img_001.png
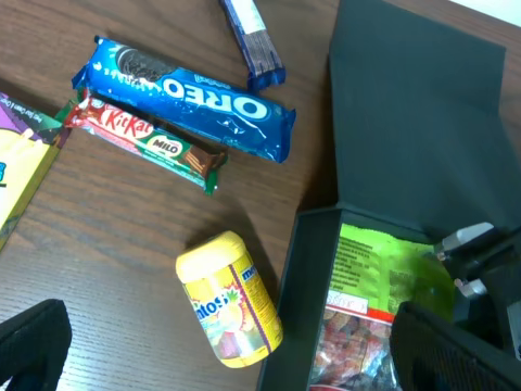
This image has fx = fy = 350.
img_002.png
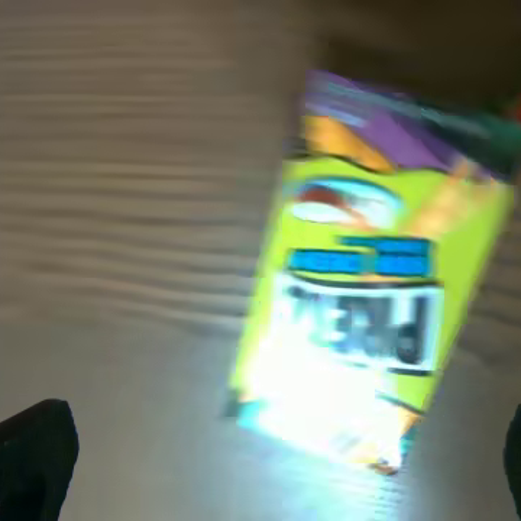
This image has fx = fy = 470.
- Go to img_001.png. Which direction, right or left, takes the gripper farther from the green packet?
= left
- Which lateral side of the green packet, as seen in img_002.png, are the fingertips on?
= left
